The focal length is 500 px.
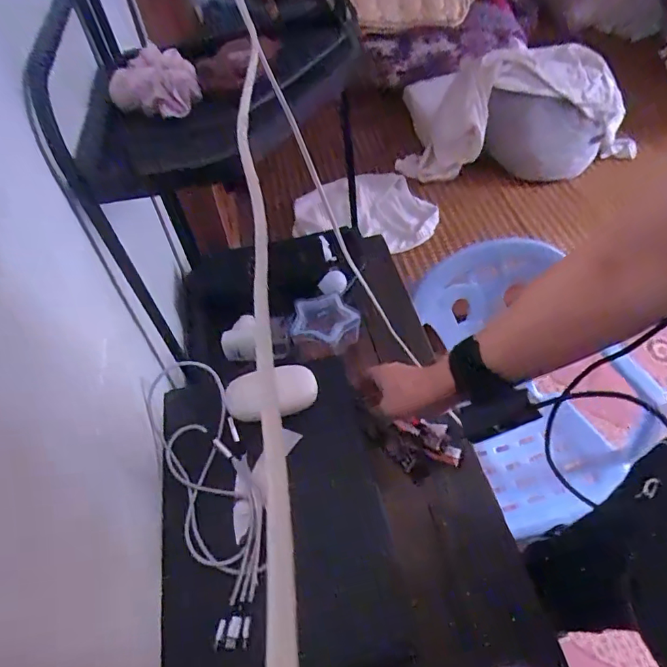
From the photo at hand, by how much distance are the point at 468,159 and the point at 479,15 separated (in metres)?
0.727

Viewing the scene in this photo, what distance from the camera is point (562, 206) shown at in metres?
1.392

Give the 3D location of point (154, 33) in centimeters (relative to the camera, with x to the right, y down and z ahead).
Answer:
(-23.7, -39.8, 65.8)

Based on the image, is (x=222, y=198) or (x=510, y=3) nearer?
(x=222, y=198)

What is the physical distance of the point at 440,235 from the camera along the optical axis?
130.3 cm

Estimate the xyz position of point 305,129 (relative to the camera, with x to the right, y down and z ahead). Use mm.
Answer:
(-72, -532, 1293)

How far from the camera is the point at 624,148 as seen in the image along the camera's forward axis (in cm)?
139.4

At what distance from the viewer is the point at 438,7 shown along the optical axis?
1.607m

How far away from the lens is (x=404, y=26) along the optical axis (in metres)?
1.567

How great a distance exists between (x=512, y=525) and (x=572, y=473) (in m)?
0.165

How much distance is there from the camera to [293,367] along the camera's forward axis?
544mm

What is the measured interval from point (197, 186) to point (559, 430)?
767 mm

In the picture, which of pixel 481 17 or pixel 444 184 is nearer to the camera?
pixel 444 184

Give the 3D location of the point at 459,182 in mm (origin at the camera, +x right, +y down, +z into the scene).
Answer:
(332, -399, 1304)

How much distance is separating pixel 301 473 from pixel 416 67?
138.6cm

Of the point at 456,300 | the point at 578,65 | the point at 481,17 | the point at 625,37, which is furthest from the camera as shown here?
the point at 625,37

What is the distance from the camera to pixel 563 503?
2.807ft

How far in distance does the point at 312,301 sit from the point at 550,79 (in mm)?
1047

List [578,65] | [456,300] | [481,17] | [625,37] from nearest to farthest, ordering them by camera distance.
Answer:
1. [456,300]
2. [578,65]
3. [481,17]
4. [625,37]

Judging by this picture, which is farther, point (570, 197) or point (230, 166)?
point (570, 197)

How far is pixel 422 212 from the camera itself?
4.126 ft

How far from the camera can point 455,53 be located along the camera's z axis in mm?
1587

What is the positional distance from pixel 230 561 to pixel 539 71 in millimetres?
1345
